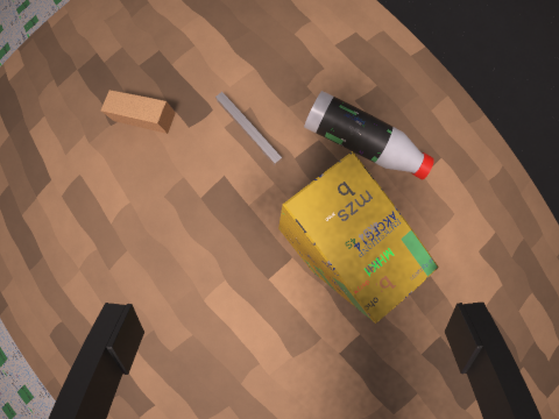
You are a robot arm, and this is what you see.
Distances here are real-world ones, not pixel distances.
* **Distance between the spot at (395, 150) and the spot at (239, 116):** 7.1 inches
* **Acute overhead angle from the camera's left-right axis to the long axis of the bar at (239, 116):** 49 deg
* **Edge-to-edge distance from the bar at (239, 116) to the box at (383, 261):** 2.4 inches
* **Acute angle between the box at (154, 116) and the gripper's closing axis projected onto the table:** 16 deg
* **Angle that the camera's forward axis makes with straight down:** 6 deg
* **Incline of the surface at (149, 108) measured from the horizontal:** 0 deg
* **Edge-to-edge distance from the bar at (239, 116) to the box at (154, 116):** 2.1 inches
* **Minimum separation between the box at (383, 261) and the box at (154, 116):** 7.0 inches
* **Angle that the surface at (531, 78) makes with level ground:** 90 deg
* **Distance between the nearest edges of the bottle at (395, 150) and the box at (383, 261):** 3.2 inches
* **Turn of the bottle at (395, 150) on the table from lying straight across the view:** 26 deg
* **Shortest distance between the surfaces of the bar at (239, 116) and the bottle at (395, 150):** 1.7 inches
